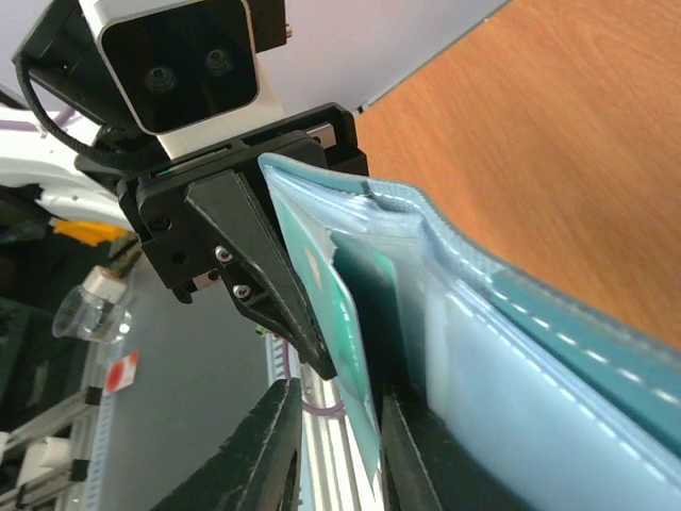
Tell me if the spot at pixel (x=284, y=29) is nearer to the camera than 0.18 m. yes
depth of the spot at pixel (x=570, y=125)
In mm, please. 393
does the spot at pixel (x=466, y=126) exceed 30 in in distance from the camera no
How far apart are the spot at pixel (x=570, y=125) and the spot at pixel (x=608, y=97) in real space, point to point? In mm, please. 38
